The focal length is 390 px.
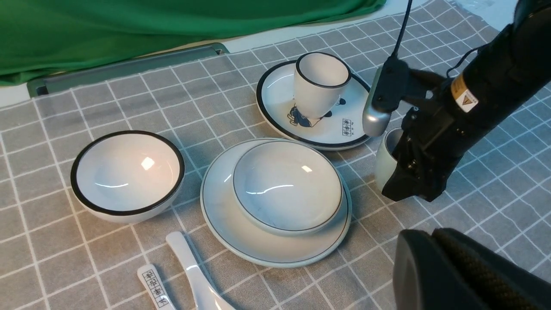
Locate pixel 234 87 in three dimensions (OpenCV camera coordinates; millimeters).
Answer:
(-65, -113, 606)

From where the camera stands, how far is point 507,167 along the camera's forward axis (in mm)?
588

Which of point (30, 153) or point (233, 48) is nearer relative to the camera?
point (30, 153)

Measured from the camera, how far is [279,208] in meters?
0.47

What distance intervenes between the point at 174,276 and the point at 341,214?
0.667 feet

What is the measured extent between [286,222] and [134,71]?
33.6 cm

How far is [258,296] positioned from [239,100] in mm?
298

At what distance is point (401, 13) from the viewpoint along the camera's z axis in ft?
2.75

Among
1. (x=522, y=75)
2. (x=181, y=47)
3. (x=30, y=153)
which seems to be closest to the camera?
(x=522, y=75)

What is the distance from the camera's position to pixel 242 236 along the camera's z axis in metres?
0.44

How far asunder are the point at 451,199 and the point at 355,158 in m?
0.14

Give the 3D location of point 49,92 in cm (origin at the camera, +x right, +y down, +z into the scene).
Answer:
(-31.3, -9.3, 53.9)

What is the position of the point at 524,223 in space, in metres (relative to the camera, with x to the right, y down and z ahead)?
(0.334, 0.085, 0.526)

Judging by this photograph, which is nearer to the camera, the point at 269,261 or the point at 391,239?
the point at 269,261

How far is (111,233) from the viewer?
1.397 feet

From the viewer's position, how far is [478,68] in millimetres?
354

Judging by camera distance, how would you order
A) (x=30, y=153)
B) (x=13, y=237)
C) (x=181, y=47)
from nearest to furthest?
(x=13, y=237)
(x=30, y=153)
(x=181, y=47)

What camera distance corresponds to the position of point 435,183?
0.43 metres

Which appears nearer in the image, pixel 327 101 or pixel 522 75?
pixel 522 75

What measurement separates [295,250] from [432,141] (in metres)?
0.19

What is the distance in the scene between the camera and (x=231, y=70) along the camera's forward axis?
24.80 inches

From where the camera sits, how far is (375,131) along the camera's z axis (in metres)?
0.39

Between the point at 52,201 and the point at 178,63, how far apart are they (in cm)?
28.7
